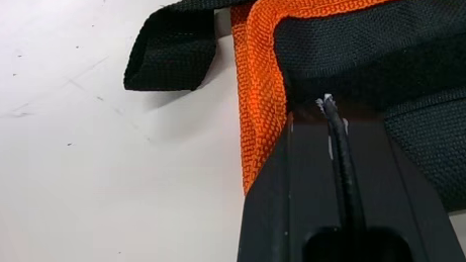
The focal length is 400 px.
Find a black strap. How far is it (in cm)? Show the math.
Position in the image: (173, 51)
Endpoints: (160, 9), (215, 47)
Size in the image = √((215 - 160)² + (47 - 9)²) = 67 px
Real size ≈ 2.0 cm
Distance = focal length · real size / size in the image = 400 · 2.0 / 67 = 11.9 cm
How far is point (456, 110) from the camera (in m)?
0.092
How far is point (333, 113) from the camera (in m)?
0.086
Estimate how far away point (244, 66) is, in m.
0.115
